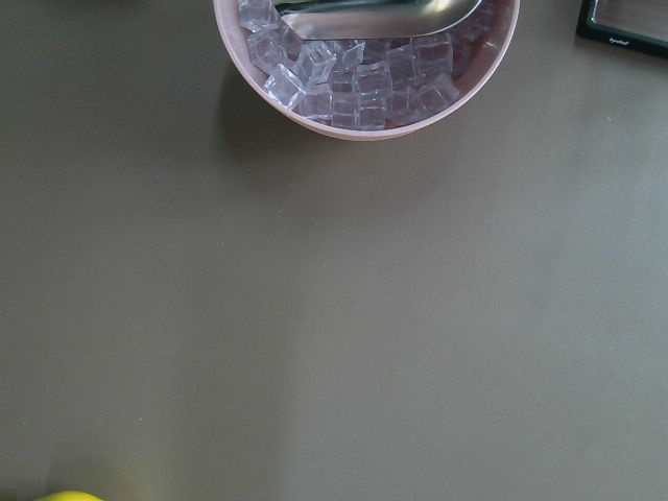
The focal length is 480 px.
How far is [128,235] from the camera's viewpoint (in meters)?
0.403

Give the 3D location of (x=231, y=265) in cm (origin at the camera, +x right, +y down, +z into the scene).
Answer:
(-8.7, 1.4, 40.2)

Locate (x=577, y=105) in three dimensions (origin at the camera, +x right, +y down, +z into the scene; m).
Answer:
(0.206, -0.122, 0.410)

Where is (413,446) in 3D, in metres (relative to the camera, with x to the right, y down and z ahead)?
(0.064, 0.160, 0.392)

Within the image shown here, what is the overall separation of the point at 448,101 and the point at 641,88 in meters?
0.199

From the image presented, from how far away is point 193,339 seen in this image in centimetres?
39.8

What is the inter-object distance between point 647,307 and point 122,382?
43.8 cm

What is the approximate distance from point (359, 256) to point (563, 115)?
0.211 metres

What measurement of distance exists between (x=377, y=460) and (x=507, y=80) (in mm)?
336

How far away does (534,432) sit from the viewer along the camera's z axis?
1.289 feet

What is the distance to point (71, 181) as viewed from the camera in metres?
0.406

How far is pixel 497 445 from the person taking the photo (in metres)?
0.392

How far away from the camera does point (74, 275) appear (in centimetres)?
40.1

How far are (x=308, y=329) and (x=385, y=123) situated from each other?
0.574 ft

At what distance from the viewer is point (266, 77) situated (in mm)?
347

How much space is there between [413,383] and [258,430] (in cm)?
13.2

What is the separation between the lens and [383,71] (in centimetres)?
35.5

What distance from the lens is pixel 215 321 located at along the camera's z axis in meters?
0.399
